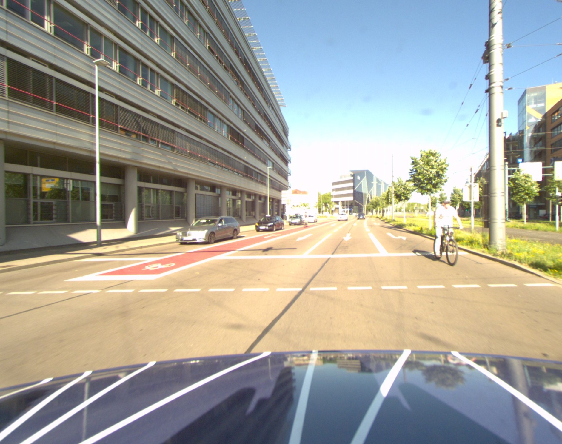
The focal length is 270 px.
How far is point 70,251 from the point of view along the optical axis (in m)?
13.2

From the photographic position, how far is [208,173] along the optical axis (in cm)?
2395

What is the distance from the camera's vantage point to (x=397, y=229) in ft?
75.1

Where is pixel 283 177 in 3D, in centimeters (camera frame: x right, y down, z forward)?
(100, -943, 5697)

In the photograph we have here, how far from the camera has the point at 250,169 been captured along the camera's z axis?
115 feet

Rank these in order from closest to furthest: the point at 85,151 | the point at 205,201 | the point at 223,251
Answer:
the point at 223,251 < the point at 85,151 < the point at 205,201

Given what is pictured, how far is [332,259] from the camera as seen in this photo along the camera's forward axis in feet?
31.7

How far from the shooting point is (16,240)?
12.2 m

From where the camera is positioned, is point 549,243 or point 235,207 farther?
point 235,207

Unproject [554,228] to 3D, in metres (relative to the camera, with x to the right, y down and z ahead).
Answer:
(23.45, 0.60, 20.39)

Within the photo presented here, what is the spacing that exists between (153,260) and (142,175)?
994 centimetres

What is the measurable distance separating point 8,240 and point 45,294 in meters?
7.35

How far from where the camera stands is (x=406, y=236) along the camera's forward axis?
1669cm

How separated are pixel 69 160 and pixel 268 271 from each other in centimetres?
1252

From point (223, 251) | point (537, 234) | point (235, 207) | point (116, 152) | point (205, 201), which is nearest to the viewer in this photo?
point (223, 251)

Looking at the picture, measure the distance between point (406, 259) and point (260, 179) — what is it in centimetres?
3184

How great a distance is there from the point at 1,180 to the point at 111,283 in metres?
7.84

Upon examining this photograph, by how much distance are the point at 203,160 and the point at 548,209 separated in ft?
232

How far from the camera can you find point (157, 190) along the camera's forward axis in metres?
20.0

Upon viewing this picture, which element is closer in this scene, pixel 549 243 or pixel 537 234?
pixel 549 243

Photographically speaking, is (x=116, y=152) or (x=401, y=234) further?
(x=401, y=234)

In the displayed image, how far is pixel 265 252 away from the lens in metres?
11.9

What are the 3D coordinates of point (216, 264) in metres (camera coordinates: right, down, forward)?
(-2.08, 1.41, 9.57)
